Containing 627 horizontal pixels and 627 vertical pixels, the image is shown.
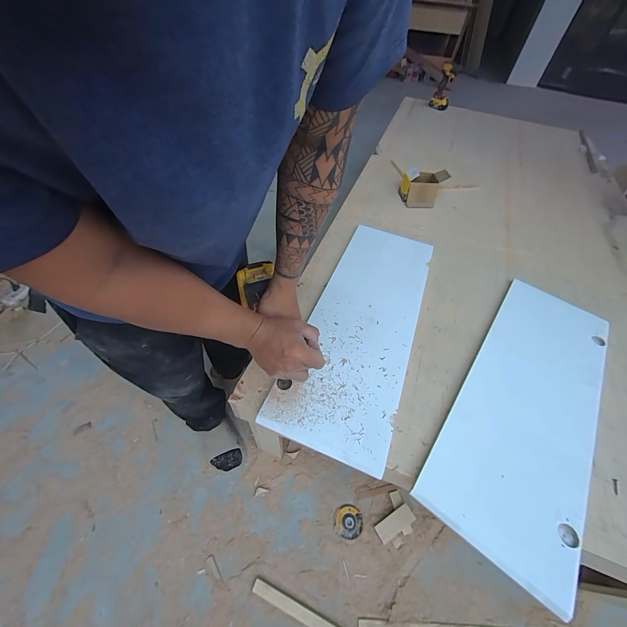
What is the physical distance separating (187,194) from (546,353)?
0.94 meters

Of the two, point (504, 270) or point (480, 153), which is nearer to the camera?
point (504, 270)

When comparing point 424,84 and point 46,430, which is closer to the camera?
point 46,430

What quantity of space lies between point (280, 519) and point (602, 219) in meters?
1.76

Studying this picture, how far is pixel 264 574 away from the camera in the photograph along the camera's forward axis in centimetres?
82.4

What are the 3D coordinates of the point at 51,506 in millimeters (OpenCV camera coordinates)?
(-824, 606, 893)

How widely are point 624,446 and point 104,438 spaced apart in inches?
59.79

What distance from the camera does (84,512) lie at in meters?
0.89

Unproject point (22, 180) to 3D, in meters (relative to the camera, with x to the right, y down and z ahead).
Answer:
(-0.168, -0.077, 0.164)

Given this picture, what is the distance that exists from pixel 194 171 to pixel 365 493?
1.08m

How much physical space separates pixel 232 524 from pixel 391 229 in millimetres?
1140

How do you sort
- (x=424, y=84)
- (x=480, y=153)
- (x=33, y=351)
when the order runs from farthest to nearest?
1. (x=424, y=84)
2. (x=480, y=153)
3. (x=33, y=351)

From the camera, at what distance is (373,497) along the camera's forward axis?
0.96 meters

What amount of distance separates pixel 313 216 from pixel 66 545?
1182mm

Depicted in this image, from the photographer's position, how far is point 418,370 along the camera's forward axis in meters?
0.72

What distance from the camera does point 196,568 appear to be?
32.49 inches

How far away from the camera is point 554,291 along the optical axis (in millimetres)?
919

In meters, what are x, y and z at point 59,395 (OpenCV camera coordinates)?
(-0.998, 0.321, 1.115)

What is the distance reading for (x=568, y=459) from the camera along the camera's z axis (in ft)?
1.99

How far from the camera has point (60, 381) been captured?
1147mm

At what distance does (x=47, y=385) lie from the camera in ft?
3.72

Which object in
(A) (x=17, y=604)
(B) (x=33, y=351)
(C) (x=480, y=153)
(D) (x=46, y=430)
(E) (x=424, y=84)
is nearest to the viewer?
(A) (x=17, y=604)

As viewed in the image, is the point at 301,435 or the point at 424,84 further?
the point at 424,84
